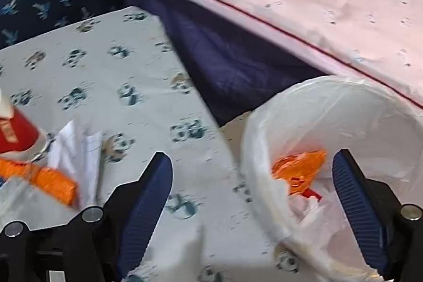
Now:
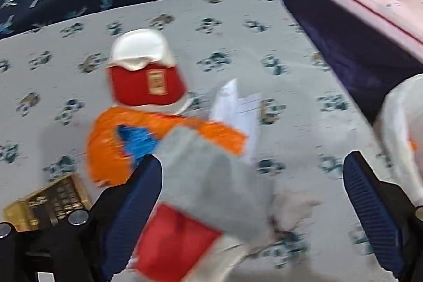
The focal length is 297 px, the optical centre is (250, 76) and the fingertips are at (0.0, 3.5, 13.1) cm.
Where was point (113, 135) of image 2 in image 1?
out of view
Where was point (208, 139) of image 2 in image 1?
[38, 188]
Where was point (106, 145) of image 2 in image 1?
out of view
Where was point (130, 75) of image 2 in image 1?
out of view
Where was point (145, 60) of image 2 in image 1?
out of view
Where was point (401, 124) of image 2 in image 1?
[261, 150]
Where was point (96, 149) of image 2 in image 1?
out of view
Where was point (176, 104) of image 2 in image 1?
[33, 148]
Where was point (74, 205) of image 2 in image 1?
out of view
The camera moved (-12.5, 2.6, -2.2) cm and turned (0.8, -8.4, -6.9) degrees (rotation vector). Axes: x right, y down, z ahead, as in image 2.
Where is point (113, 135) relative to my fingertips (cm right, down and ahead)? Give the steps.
Same point in image 1: out of view, so can't triangulate
Depth ≈ 24.6 cm
Right of the camera ≈ -12.5 cm
Down from the camera ≈ 5.4 cm
From the fingertips = (right, down, depth) - fingertips = (-12.5, 5.4, 24.6) - (0.0, 3.5, 13.1) = (-12.5, 1.9, 11.5) cm
Is that point where the fingertips would close? no
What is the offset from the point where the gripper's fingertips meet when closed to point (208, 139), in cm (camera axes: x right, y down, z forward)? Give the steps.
Same point in image 1: (38, 188)
Lens distortion: too large to triangulate
Depth ≈ 23.9 cm
Right of the camera = (x - centre x) * depth / focal length = (208 - 250) * 23.9 / 297 = -3.4 cm
Down from the camera = (y - centre y) * depth / focal length = (139 - 76) * 23.9 / 297 = 5.1 cm
From the fingertips = (right, down, depth) - fingertips = (-3.4, 5.1, 23.9) - (0.0, 3.5, 13.1) = (-3.4, 1.6, 10.8) cm
Is that point where the fingertips would close? no
